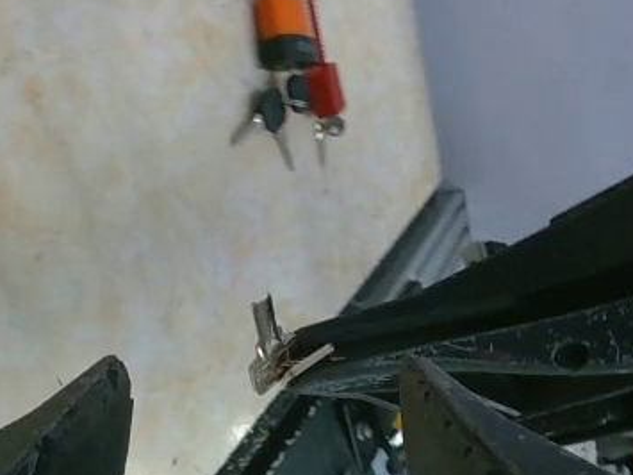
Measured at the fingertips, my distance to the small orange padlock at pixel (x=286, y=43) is 309 millimeters.
